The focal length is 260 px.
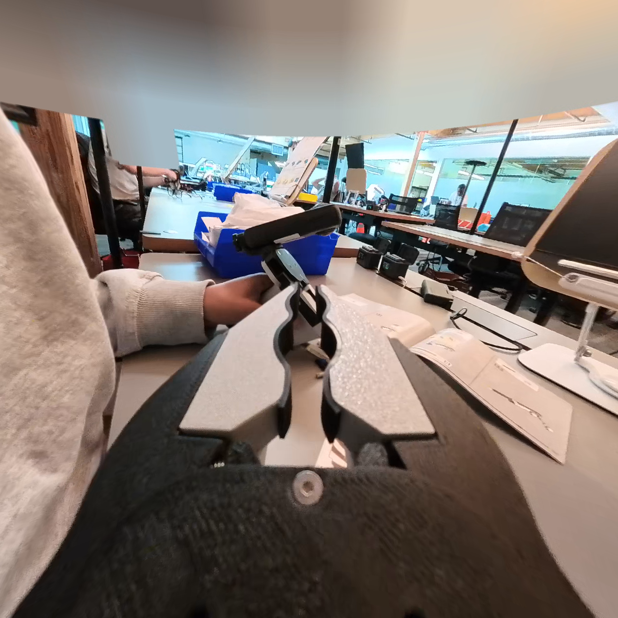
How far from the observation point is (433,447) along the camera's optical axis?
61mm

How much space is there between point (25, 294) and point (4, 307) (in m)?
0.015

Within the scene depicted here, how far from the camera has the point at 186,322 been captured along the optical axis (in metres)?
0.303

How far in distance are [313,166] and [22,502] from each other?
1227mm

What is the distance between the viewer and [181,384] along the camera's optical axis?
0.248 ft

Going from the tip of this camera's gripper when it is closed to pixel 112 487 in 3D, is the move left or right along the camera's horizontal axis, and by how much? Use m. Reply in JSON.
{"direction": "left", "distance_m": 0.041}

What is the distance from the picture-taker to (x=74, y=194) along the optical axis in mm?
1393

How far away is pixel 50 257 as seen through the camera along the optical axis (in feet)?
0.562

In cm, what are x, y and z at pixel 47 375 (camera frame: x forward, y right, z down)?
(15.4, -15.5, 4.0)

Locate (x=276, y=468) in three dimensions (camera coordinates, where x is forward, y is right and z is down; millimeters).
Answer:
(53, -7, 33)

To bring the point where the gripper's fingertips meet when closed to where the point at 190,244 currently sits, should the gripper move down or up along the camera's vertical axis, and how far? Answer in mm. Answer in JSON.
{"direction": "up", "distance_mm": 148}

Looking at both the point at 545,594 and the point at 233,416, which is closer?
the point at 545,594

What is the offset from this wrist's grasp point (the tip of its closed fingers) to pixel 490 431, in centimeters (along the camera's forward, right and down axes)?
(11.0, 18.4, 13.8)

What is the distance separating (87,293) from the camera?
196 mm

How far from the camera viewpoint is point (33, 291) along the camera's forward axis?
0.527 feet

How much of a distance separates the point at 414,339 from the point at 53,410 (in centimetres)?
38.5

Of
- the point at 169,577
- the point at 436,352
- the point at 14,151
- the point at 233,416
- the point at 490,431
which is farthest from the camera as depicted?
the point at 436,352

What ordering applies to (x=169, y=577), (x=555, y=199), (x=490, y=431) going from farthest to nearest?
(x=555, y=199) → (x=490, y=431) → (x=169, y=577)

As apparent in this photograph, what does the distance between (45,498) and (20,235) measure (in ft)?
0.488

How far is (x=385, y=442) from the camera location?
6.2 centimetres

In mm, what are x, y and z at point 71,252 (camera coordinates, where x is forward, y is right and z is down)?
(187, -171, -41)

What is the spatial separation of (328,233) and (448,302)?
387mm

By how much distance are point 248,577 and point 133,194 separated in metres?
2.406

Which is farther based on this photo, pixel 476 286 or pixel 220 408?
pixel 476 286

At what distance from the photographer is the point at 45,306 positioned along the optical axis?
0.540 ft

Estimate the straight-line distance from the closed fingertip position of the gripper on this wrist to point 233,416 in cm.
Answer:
9.7
